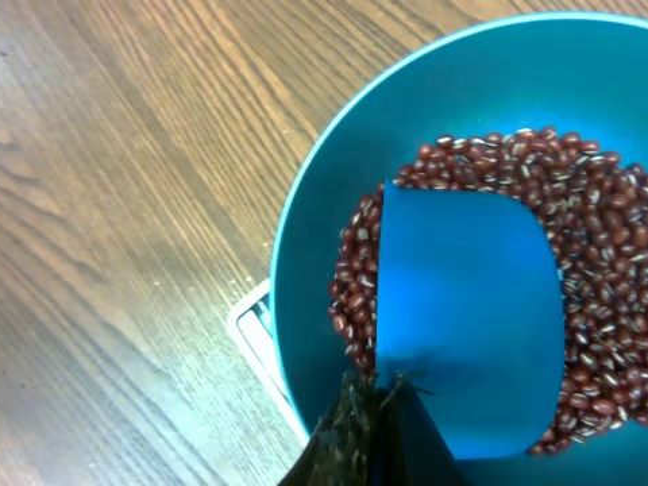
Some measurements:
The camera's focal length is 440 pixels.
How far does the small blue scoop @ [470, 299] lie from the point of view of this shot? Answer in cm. 11.0
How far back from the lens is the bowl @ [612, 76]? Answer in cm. 13.8
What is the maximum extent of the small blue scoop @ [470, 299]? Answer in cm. 7.6
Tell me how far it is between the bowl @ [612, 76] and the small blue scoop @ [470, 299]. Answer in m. 0.089
